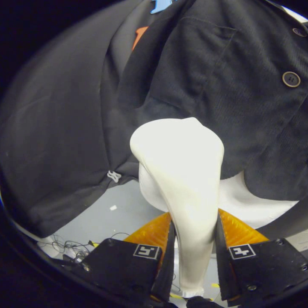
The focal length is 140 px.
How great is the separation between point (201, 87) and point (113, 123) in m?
0.76

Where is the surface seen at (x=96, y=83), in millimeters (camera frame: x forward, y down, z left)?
(646, -437, 358)

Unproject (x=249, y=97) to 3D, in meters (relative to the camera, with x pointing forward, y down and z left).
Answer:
(0.107, -0.068, -0.091)

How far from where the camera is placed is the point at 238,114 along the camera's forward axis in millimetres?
122

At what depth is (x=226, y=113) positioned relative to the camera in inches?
5.04

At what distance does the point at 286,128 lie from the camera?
101 mm

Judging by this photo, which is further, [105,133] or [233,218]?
[105,133]

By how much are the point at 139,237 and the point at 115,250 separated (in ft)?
0.10

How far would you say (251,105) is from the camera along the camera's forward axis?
109mm

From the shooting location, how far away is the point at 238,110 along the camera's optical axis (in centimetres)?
12.0

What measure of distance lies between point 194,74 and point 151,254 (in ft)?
0.61

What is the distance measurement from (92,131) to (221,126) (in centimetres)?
80.9

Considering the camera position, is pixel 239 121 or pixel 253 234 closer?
pixel 253 234

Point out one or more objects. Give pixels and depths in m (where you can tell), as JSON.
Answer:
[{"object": "dark buttoned jacket", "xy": [228, 85], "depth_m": 0.114}, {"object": "white form", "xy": [258, 205]}, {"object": "white garment steamer", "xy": [181, 171]}, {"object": "small white tag", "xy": [113, 176]}]

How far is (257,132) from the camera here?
0.387 ft

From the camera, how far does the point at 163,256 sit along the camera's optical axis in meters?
0.06

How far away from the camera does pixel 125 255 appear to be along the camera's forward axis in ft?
0.19

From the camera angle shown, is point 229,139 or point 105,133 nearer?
point 229,139
